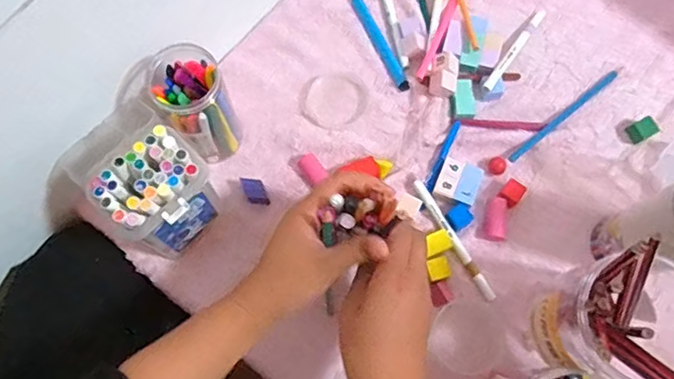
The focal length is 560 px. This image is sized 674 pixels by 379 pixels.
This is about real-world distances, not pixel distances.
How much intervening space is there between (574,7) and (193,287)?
516 millimetres

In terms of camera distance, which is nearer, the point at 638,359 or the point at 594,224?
the point at 638,359

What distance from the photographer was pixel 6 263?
531mm

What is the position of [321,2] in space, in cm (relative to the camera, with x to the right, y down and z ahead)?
(-1.7, -21.2, 64.1)

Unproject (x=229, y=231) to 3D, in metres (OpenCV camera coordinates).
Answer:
(-0.106, 0.041, 0.558)

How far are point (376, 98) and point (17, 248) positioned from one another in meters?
0.38

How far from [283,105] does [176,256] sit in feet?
0.63

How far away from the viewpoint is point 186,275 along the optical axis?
547 mm

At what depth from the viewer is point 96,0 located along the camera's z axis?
1.390 ft

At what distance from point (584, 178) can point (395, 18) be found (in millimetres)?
264

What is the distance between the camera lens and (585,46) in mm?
624

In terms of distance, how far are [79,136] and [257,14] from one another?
235 mm

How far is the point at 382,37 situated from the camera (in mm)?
623

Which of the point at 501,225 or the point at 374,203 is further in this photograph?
the point at 501,225

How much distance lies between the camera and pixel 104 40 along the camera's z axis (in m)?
0.46

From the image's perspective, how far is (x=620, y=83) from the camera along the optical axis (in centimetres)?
60.9

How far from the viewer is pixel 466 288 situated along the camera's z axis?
0.54 metres

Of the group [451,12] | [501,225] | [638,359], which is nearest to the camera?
[638,359]

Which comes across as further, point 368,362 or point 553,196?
point 553,196

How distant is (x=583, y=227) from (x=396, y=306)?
26.1 cm

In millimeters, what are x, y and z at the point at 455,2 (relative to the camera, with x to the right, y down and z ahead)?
(132, -208, 629)

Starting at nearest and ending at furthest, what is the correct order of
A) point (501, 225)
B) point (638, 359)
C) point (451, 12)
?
point (638, 359) → point (501, 225) → point (451, 12)

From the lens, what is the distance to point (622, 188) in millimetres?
581
